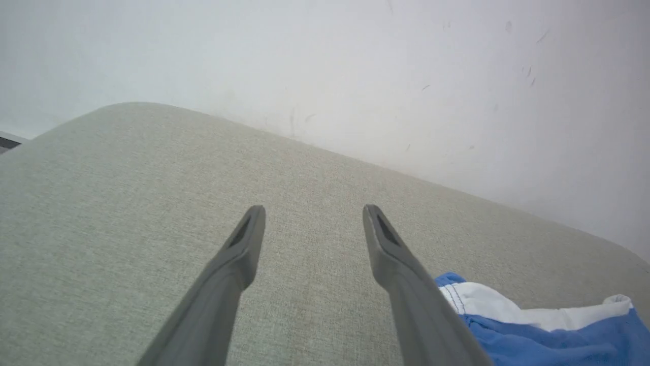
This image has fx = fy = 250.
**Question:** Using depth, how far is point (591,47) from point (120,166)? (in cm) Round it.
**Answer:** 73

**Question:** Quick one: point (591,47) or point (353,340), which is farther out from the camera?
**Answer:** point (591,47)

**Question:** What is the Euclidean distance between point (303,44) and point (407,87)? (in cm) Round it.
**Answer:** 21

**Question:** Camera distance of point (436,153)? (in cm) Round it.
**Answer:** 56

